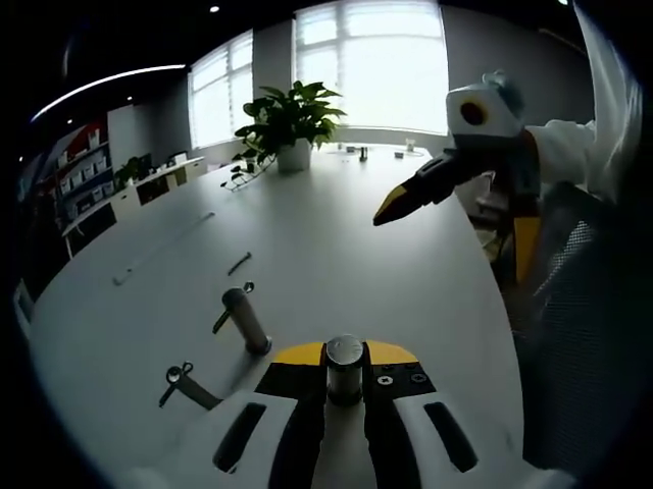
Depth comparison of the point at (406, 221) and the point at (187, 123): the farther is the point at (187, 123).
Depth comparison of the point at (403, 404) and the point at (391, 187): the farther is the point at (391, 187).
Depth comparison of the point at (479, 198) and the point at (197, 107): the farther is the point at (197, 107).
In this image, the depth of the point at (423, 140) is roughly 1.96 metres.
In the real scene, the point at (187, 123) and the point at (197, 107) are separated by 0.41 metres, point to point.
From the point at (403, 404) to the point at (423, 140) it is 2.41 metres.
